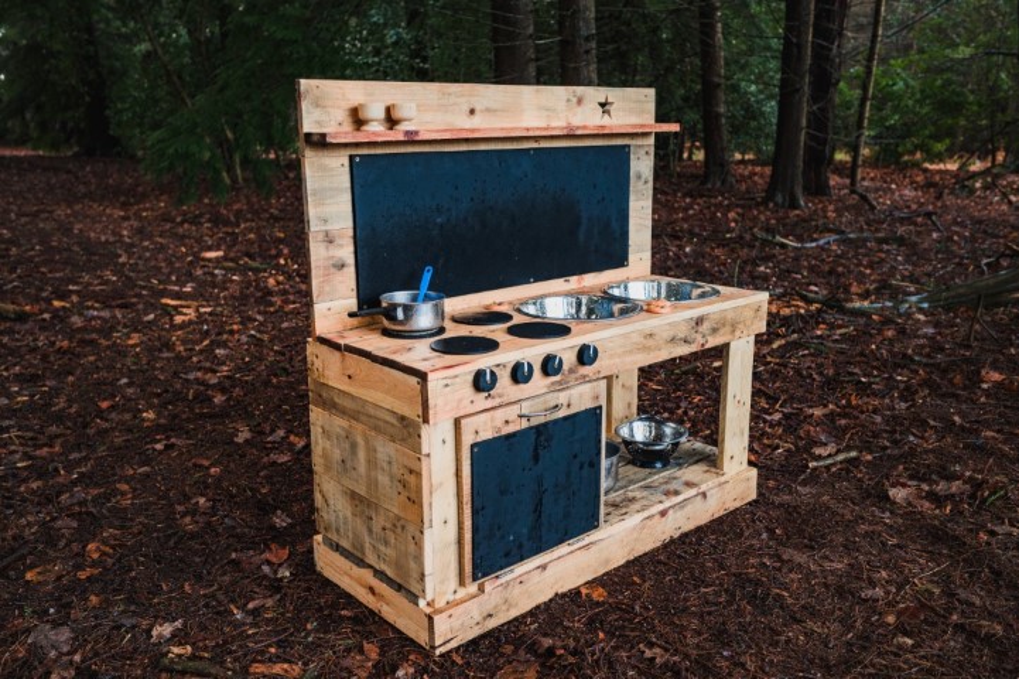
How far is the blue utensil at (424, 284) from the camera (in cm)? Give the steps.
Edges: (429, 265), (419, 303)
Actual span ≈ 15.8 cm
Span in pixels = √((429 - 419)² + (303 - 265)²) = 39 px
Focal length ≈ 880 px
Depth = focal length · actual span / span in pixels = 880 · 15.8 / 39 = 356.5 cm
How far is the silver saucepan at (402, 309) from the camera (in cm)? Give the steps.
Edges: (347, 313), (445, 313)
Actual span ≈ 38.9 cm
Span in pixels = 445 - 347 = 98 px
Depth = focal length · actual span / span in pixels = 880 · 38.9 / 98 = 349.3 cm
